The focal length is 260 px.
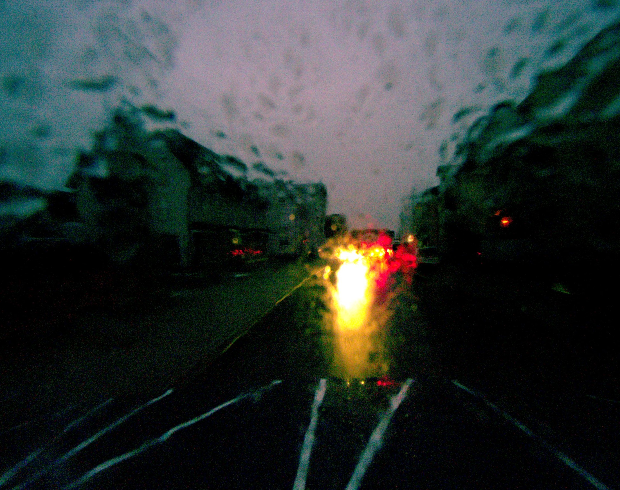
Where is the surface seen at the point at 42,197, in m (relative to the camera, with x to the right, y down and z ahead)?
(-48.69, -8.65, 49.80)

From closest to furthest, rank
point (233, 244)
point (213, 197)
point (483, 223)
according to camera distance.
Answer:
point (483, 223) → point (213, 197) → point (233, 244)

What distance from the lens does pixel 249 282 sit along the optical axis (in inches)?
515

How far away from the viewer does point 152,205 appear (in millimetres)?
20769

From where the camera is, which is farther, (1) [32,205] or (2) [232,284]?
(1) [32,205]

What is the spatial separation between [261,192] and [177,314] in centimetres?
2639

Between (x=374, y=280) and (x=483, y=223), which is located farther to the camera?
(x=483, y=223)

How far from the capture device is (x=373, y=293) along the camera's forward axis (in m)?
9.65

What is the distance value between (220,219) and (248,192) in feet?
20.4

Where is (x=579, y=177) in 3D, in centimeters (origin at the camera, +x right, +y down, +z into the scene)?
(1338, -336, 1208)

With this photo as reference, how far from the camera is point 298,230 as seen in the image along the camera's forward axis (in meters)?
38.3

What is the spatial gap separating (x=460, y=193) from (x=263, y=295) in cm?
1988

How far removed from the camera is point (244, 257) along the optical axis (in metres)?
24.4

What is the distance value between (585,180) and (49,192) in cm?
7496

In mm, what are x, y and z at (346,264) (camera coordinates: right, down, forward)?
(4191, 2235, 29010)

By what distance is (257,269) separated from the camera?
21.0 metres

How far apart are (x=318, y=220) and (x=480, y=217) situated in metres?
27.4

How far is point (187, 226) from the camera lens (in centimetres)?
2004

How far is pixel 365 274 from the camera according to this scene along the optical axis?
664 inches

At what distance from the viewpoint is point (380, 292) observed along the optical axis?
995cm

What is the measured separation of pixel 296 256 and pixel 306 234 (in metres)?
3.73

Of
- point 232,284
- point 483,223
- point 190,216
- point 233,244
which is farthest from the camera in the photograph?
point 233,244

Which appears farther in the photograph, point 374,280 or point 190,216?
point 190,216
